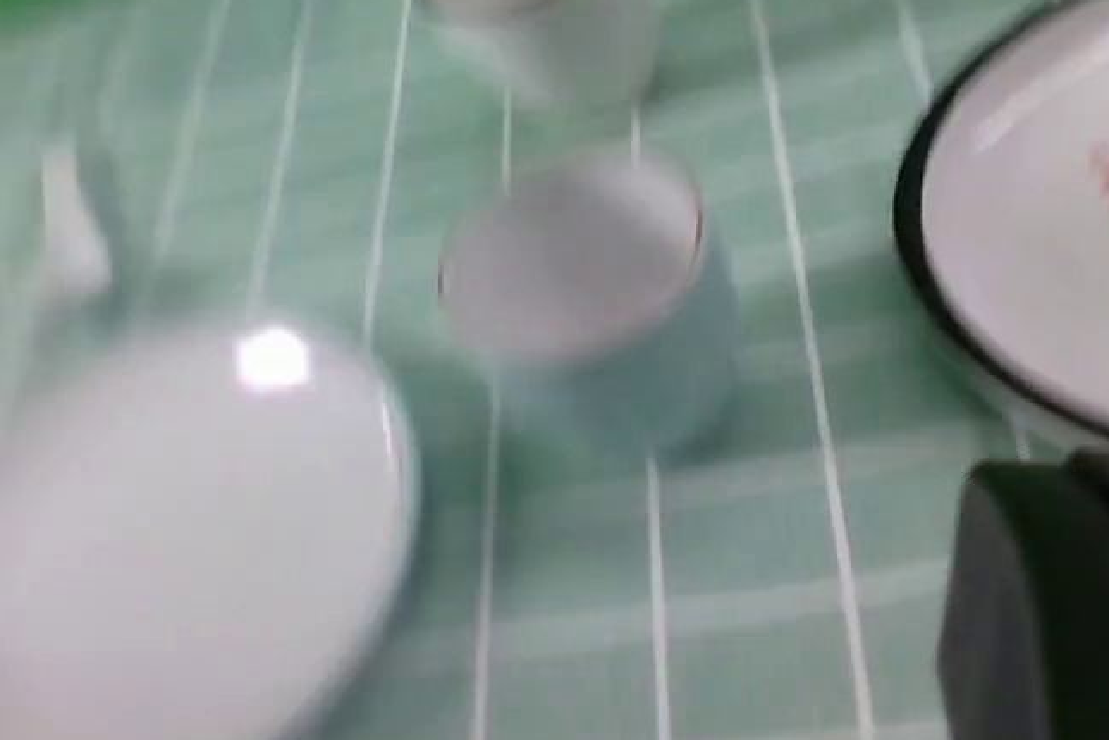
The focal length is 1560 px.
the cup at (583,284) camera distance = 44.4 centimetres
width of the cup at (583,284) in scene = 6.8 centimetres
